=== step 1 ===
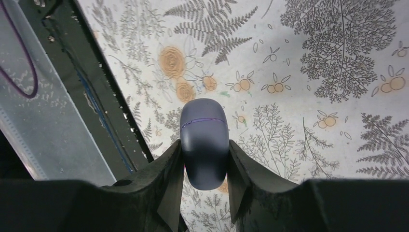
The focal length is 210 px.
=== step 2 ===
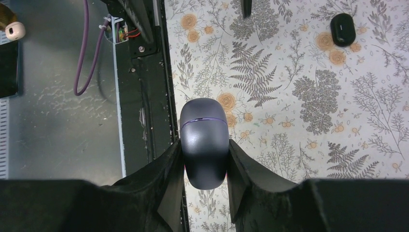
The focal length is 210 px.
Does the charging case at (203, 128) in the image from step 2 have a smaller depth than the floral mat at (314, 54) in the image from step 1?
yes
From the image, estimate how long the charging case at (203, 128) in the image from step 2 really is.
~0.054 m
